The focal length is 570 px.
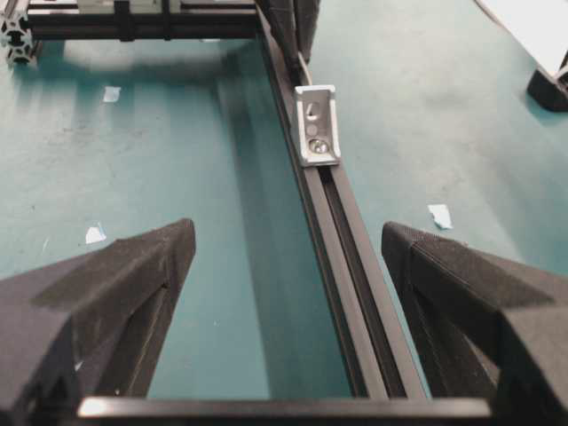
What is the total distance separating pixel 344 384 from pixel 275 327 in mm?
37

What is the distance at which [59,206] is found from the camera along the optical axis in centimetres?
27.9

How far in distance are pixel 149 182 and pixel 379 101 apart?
0.534 feet

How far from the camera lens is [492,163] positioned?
328mm

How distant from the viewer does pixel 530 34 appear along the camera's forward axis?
1.493ft

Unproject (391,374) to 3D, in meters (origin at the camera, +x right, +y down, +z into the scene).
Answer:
(0.038, 0.054, 0.183)

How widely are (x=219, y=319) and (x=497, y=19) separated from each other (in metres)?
0.379

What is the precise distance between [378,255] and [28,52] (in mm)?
261

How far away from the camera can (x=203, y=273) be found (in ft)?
0.831

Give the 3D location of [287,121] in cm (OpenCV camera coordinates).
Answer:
(0.7, -4.4, 28.4)

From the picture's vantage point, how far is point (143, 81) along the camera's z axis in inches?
14.38

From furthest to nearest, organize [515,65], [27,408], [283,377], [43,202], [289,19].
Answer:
1. [515,65]
2. [289,19]
3. [43,202]
4. [283,377]
5. [27,408]

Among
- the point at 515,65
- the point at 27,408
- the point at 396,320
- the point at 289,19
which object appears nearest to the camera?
the point at 27,408

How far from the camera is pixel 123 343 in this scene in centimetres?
13.1

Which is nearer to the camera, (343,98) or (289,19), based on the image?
(289,19)

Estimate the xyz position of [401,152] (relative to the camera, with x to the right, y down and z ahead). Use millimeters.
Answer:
(74, -33, 331)

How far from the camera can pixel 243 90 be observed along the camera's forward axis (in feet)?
1.195

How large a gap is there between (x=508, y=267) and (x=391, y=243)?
4.1 cm

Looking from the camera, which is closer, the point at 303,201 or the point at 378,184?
the point at 303,201

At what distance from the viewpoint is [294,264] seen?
0.260m

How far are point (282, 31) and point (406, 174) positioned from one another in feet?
0.341

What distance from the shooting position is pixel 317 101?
256mm

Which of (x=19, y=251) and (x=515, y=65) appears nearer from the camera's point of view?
(x=19, y=251)
